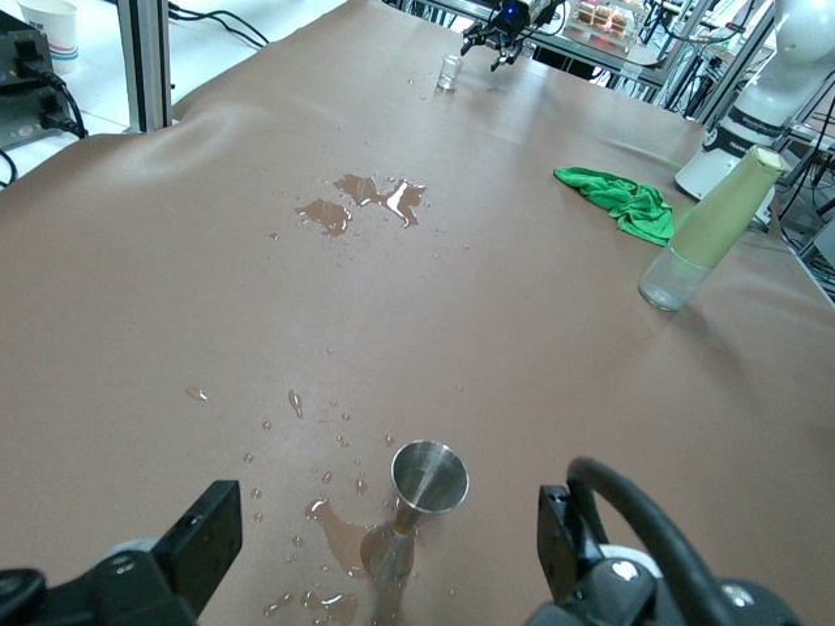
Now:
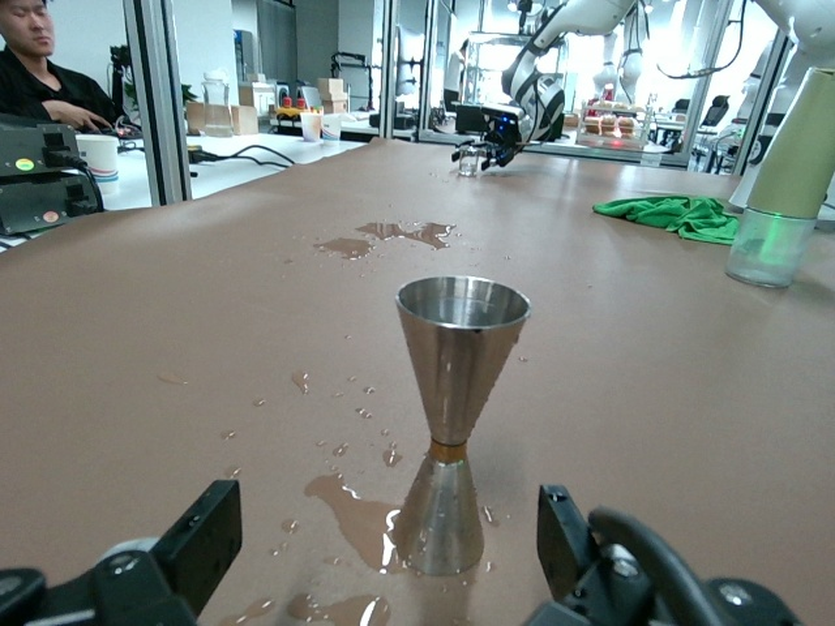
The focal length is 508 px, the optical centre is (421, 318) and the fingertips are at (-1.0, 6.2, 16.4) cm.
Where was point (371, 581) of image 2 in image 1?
[345, 583]
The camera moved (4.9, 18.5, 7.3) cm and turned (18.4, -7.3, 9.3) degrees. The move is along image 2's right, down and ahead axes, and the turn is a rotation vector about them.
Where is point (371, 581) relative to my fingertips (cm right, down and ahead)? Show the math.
Same point in image 1: (345, 583)
Lens distortion: small
Corrected for the turn = (345, 583) rotated by (-18.4, 7.3, -9.3) degrees = (470, 846)
Shift in y = 846 − 581 = 265 px
Pixels from centre = 846 − 318 = 528 px
Depth = (focal length × move down − pixels from centre × move ahead) ÷ shift = (508 × 18.5 − 528 × 7.3) ÷ 265 = (9398 − 3854.4) ÷ 265 = 5543.6 ÷ 265 = 20.9 cm
Right of the camera = (x − centre x) × depth ÷ focal length = (371 − 421) × 20.9 ÷ 508 = -2.1 cm
Down from the camera = (y − centre y) × depth ÷ focal length = (581 − 318) × 20.9 ÷ 508 = 10.8 cm
Offset = (right, down, depth) − fingertips = (-2.1, 10.8, 20.9) − (-1.0, 6.2, 16.4) = (-1.1, 4.6, 4.5) cm
Between the fingers? no
